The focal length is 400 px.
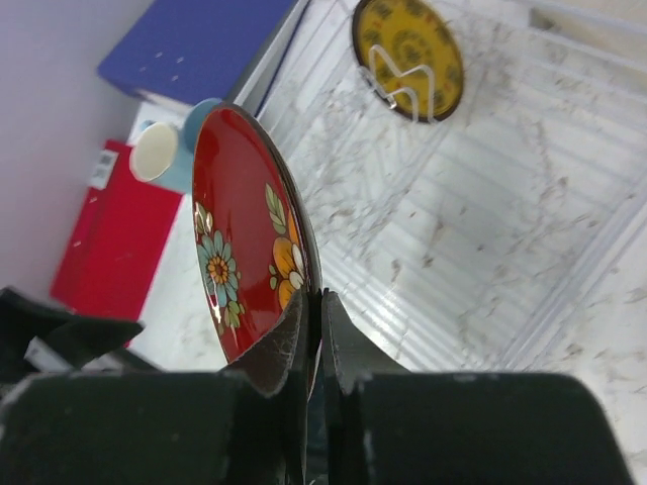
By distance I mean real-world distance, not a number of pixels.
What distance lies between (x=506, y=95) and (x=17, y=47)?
703 millimetres

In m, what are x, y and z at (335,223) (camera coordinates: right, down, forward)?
(0.017, -0.025, 0.504)

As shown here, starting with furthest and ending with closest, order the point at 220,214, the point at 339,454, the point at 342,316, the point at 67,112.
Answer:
the point at 67,112, the point at 220,214, the point at 342,316, the point at 339,454

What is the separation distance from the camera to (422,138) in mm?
472

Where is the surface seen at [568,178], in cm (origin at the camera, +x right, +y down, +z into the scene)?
(25.0, -6.6, 39.5)

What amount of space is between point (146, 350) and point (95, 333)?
0.848 ft

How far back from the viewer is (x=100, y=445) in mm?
31

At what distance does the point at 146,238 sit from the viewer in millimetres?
655

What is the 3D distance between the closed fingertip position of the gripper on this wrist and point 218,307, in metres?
0.133

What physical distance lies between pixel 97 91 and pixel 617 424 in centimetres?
87.7

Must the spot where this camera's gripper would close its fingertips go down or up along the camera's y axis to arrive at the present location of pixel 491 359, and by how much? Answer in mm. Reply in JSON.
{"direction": "down", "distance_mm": 96}

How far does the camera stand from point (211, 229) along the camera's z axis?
0.813 feet

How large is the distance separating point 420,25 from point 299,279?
1.088 feet

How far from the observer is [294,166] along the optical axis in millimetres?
547

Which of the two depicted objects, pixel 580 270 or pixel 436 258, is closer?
pixel 580 270

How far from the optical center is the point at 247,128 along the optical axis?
6.66 inches

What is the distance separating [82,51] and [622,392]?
882 millimetres

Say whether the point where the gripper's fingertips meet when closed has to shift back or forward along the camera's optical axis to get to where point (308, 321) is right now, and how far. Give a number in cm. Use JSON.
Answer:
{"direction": "back", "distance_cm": 3.4}

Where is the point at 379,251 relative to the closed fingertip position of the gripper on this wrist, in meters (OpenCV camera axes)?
(0.071, -0.012, 0.322)

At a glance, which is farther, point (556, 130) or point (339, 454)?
point (556, 130)

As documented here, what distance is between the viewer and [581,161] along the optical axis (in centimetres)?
39.2

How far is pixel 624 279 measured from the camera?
360 millimetres

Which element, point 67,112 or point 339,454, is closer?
point 339,454

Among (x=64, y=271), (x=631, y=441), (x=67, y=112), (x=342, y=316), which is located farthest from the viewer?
(x=64, y=271)

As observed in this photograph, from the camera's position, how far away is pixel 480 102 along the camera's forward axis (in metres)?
0.448

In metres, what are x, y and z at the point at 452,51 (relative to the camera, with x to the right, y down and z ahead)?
(0.123, -0.181, 0.368)

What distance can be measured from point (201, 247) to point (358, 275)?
248 millimetres
